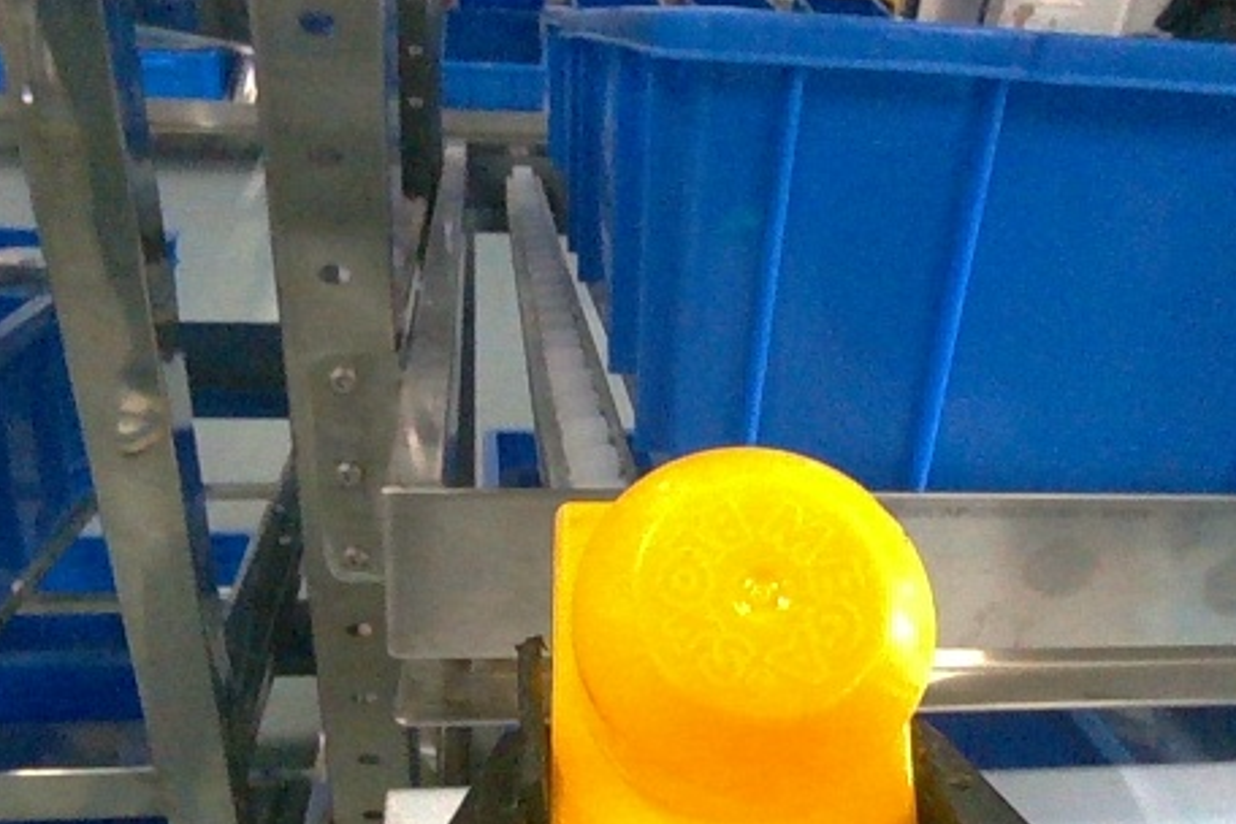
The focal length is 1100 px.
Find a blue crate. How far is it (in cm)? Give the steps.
Position in the image: (1023, 329)
Edge pixels: (991, 489), (1014, 34)
Size in pixels = √((1014 − 991)² + (489 − 34)²) = 456 px
Physical size ≈ 15.9 cm
Distance = focal length × physical size / size in pixels = 1100 × 15.9 / 456 = 38.4 cm
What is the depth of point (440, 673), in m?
0.455
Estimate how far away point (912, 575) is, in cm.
8.0
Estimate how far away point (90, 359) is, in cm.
44.4
